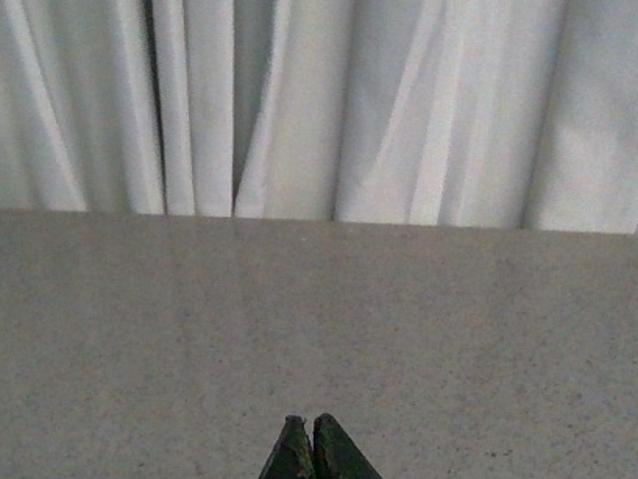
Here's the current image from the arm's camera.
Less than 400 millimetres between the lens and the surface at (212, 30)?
no

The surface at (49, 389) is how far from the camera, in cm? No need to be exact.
41

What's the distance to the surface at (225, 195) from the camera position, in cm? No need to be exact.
62

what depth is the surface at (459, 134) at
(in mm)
584

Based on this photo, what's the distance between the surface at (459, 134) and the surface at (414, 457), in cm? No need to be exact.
32

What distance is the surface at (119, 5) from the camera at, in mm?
528

